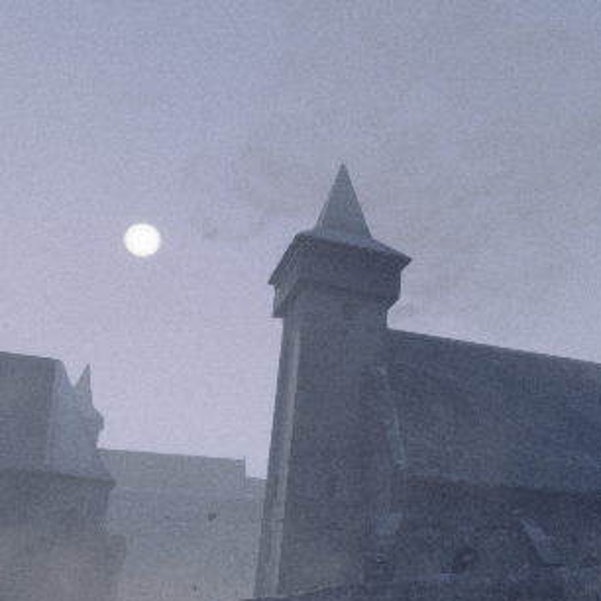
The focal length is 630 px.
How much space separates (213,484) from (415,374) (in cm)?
3742

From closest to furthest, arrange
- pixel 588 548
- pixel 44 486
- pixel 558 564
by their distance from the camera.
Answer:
pixel 558 564 → pixel 588 548 → pixel 44 486

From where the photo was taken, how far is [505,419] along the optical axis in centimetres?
2104

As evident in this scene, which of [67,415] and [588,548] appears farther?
[67,415]

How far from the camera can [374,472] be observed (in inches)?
755

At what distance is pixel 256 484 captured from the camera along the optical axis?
5713cm

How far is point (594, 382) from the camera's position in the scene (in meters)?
24.7

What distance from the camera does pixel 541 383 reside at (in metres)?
23.6

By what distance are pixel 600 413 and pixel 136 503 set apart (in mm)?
30515

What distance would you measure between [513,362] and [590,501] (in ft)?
22.3

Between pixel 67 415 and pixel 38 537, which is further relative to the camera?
pixel 67 415

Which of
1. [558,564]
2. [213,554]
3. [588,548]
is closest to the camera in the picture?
[558,564]

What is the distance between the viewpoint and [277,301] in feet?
81.1

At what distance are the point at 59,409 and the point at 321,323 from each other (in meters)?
11.3

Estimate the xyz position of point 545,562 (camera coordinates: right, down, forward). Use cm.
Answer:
(687, 736, 1654)

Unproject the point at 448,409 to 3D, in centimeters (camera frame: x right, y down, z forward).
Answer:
(516, 377, 2074)

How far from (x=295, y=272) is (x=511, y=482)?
400 inches

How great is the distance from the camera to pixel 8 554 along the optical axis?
22.6 meters

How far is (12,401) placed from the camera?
84.4 ft

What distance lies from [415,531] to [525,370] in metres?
9.66

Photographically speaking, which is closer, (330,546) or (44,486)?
(330,546)

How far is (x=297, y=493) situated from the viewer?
763 inches

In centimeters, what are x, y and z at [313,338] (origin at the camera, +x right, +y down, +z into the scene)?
(63, 137, 2145)
